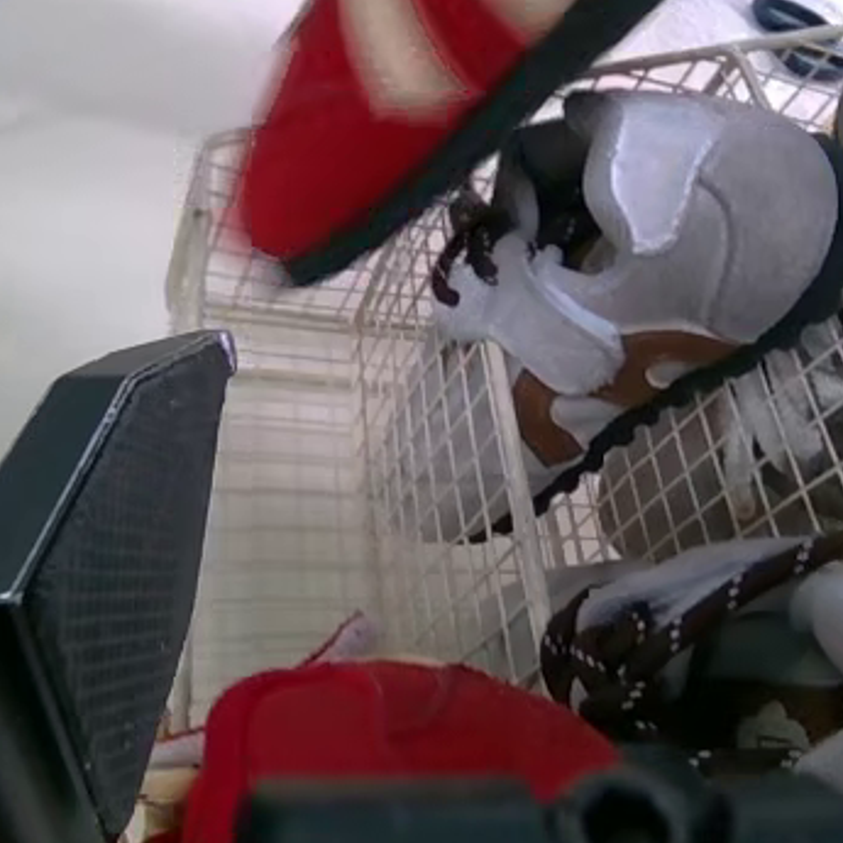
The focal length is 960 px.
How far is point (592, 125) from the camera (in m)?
0.195
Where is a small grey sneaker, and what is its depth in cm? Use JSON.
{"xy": [663, 238], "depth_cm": 18.6}
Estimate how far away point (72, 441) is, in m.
0.070
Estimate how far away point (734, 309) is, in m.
0.200
